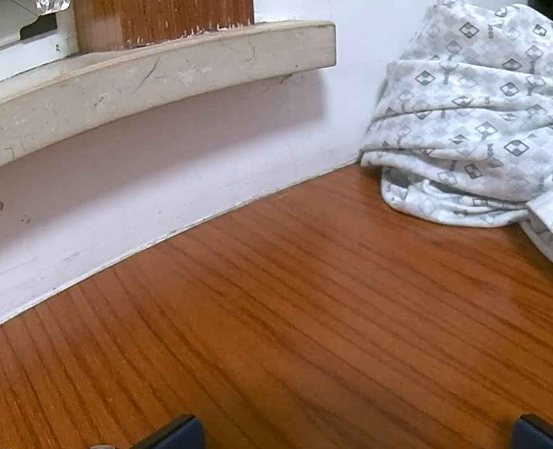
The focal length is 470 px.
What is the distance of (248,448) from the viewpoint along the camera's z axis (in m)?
0.145

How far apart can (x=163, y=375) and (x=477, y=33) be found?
0.255 m

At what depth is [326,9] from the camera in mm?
293

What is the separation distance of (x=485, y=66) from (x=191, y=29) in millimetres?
173

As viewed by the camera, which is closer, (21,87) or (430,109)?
(21,87)

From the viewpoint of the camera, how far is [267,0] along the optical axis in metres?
0.264

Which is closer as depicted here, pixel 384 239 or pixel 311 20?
pixel 384 239

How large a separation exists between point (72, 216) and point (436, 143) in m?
0.207

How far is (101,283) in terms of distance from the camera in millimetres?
244

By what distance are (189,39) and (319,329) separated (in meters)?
0.150

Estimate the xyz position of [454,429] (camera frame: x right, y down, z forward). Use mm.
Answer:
(60, 70, 140)

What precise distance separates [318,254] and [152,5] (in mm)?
159

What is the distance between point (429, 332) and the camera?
184 millimetres

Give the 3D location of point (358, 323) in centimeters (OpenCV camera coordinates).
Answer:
(3.5, 4.2, 19.5)

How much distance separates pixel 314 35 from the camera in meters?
0.252

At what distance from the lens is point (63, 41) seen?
0.925 feet

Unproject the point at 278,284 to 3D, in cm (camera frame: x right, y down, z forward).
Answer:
(0.1, 2.9, 22.6)

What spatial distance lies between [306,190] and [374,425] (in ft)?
0.638

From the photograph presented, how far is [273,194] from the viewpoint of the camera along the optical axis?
12.44 inches

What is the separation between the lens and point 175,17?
224 millimetres

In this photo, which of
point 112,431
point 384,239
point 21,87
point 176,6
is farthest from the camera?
point 384,239

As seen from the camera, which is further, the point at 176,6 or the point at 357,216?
the point at 357,216

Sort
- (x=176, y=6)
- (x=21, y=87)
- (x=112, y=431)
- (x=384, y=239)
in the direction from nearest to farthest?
1. (x=112, y=431)
2. (x=21, y=87)
3. (x=176, y=6)
4. (x=384, y=239)
